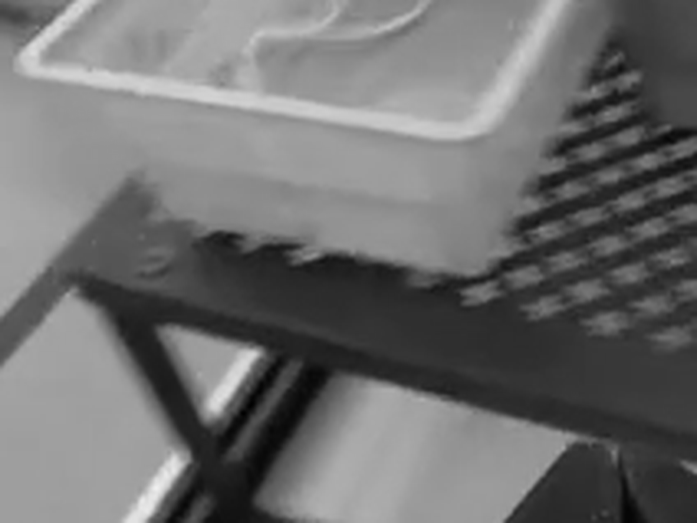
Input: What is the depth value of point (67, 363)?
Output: 164.6 cm.
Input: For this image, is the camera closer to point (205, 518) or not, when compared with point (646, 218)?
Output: No.
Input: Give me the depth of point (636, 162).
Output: 26.8 cm.
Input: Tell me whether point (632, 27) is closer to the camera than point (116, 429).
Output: Yes.
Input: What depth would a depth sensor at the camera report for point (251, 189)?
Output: 25.1 cm.
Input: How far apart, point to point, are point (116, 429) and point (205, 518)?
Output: 120.4 cm.
